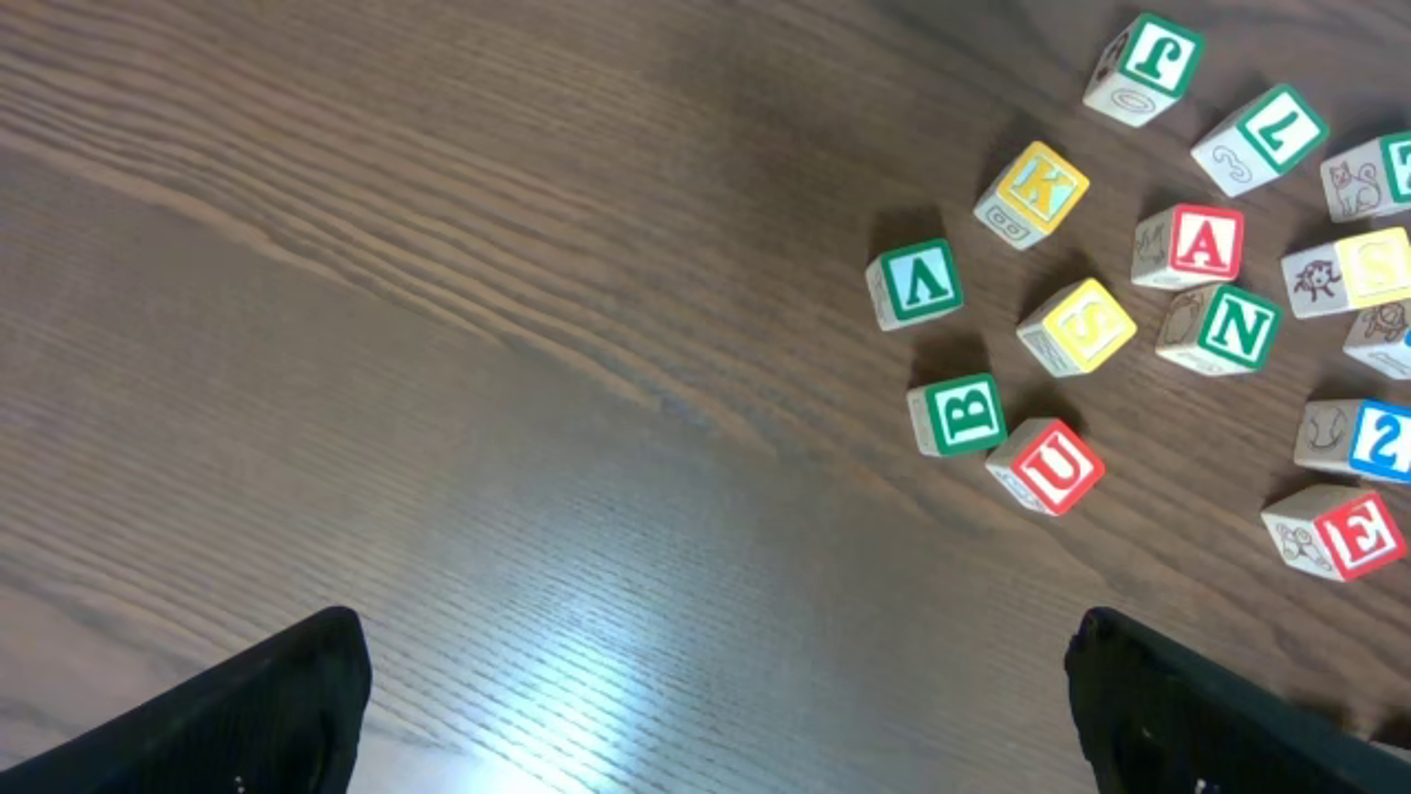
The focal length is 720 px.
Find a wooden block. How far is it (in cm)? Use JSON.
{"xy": [1262, 142], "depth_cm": 30.3}
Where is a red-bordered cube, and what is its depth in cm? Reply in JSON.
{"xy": [1046, 464], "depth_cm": 29.9}
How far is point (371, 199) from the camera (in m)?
0.34
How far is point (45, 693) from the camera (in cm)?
33.4
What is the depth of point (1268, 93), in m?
0.30
